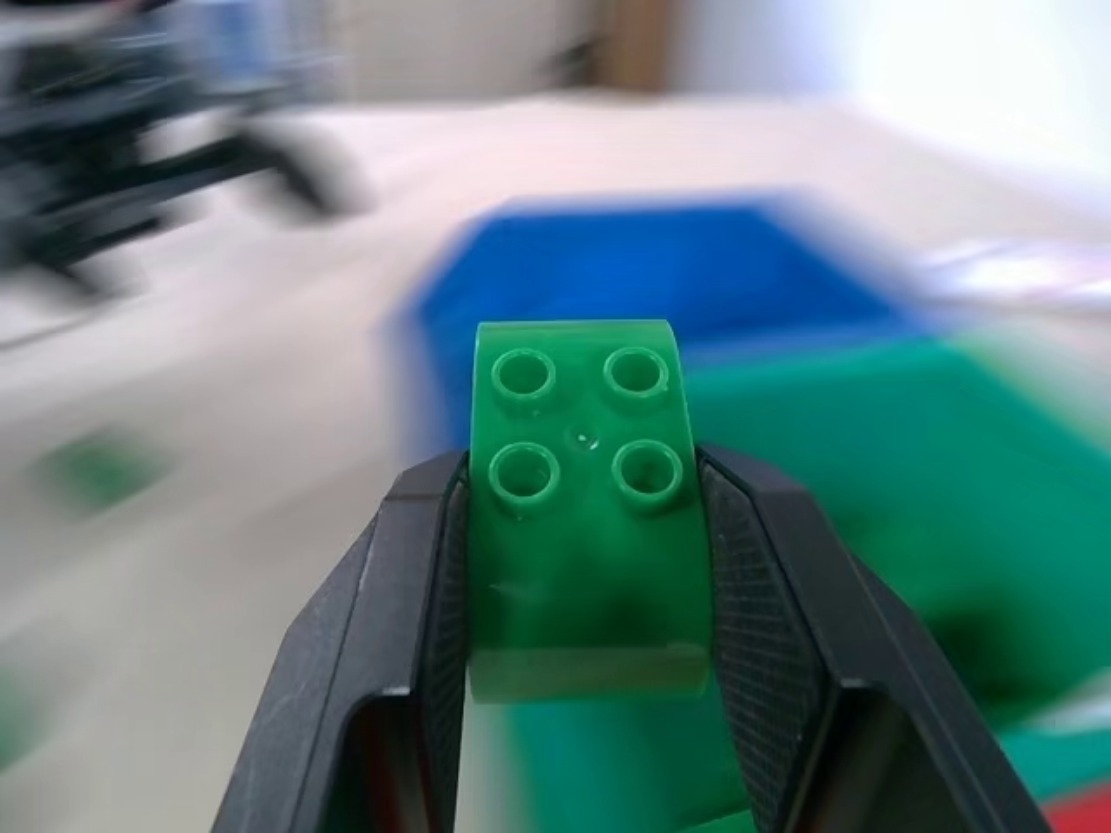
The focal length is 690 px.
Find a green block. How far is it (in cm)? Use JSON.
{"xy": [587, 524], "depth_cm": 8.7}
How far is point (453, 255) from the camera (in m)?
0.271
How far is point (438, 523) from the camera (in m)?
0.074
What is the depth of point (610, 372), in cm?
9.6
